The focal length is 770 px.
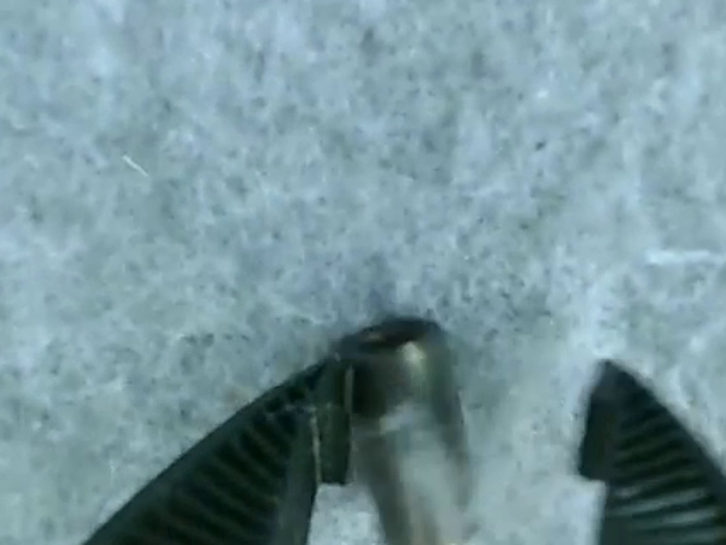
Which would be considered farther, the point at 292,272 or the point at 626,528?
the point at 292,272

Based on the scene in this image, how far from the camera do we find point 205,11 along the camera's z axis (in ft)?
0.38

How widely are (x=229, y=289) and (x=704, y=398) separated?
0.286 feet

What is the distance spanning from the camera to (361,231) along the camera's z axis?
0.414 ft

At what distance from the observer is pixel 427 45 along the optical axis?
117 millimetres

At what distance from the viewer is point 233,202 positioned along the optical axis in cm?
12.4

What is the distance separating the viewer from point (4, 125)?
118mm

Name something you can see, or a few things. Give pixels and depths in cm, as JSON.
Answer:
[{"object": "grey tabletop", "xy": [183, 69], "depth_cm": 11.7}, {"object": "metal sleeve", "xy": [405, 443], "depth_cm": 11.8}]

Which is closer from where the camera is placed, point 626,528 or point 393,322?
point 626,528

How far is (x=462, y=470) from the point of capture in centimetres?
13.0

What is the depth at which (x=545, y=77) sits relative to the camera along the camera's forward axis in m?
0.12

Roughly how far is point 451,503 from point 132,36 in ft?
0.29

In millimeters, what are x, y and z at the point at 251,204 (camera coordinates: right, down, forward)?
(-18, -11, 124)

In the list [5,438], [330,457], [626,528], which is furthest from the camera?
[5,438]

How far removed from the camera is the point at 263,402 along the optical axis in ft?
0.36

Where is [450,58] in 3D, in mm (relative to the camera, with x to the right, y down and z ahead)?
(14, -33, 118)
